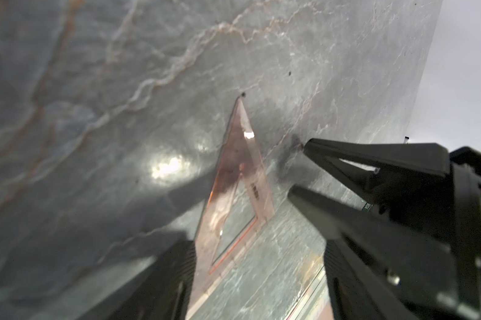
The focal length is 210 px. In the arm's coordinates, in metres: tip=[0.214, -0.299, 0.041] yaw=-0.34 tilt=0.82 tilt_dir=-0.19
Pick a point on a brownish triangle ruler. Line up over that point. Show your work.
Brownish triangle ruler: pixel (236, 188)
Spot straight below the gripper: (223, 223)
Error right in the image: about 0.009 m
Error up in the image: about 0.016 m
Image right, in the arm's axes = (cos(yaw), sin(yaw)) = (cos(-0.34), sin(-0.34)) = (0.943, -0.333)
Image up, in the arm's axes = (-sin(yaw), cos(yaw)) = (0.333, 0.943)
Move = error right * image right + error up * image up = 0.009 * (0.943, -0.333) + 0.016 * (0.333, 0.943) = (0.014, 0.012) m
Target = tip + move = (0.214, -0.299) + (0.014, 0.012) = (0.228, -0.287) m
Distance to move = sqrt(0.014^2 + 0.012^2) = 0.018 m
Lined up before the move (within 0.02 m)? 0.018 < 0.02, so yes
